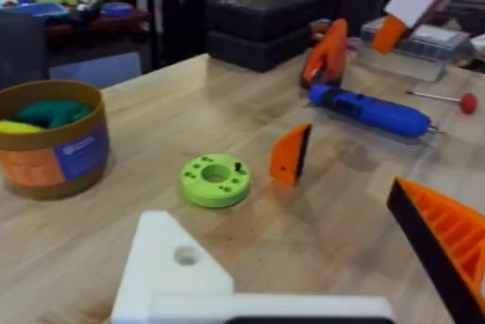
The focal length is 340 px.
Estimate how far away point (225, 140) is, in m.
0.535
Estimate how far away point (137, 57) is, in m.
1.601
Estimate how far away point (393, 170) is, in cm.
48.6
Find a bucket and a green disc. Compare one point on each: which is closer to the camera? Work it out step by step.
Bucket: at (50, 160), depth ≈ 37.4 cm
Green disc: at (213, 175), depth ≈ 45.8 cm
Depths: 37.4 < 45.8
Closer to the camera: bucket
